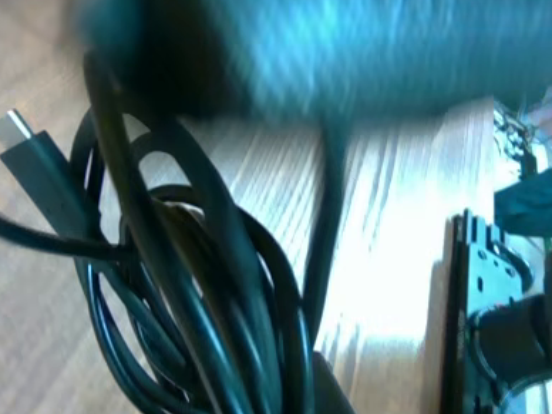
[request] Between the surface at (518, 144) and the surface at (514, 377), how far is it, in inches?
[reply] 89.0
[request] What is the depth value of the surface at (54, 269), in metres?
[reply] 0.283
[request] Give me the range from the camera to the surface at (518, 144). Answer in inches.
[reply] 90.7
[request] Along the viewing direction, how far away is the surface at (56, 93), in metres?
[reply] 0.341
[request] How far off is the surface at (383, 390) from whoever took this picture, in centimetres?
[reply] 34.7
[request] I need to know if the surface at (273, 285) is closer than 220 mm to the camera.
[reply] Yep.
